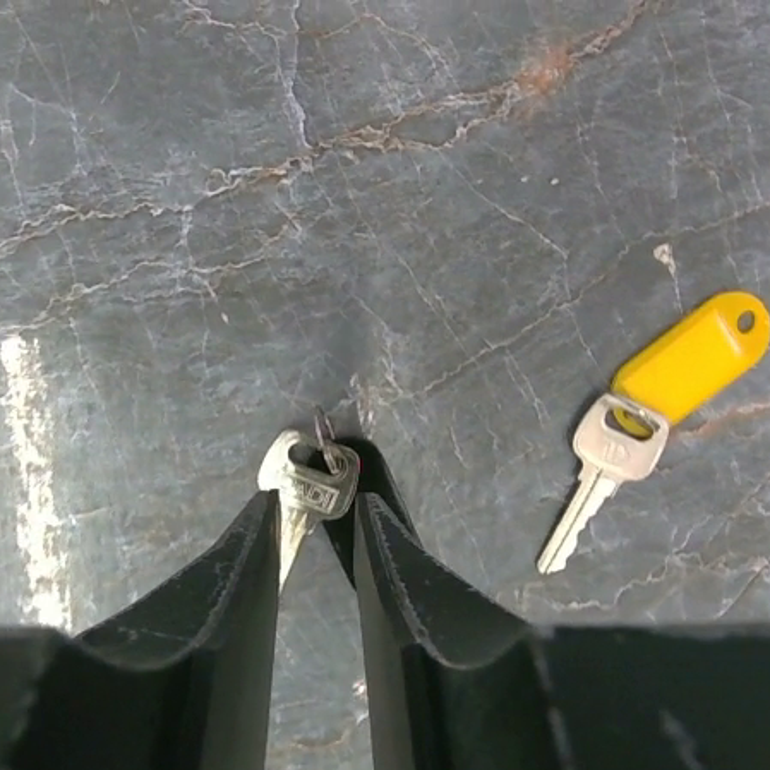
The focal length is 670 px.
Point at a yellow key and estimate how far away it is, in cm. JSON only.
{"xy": [724, 338], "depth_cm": 17.7}
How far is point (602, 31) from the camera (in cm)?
16.5
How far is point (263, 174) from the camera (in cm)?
16.4
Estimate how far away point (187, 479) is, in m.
0.175
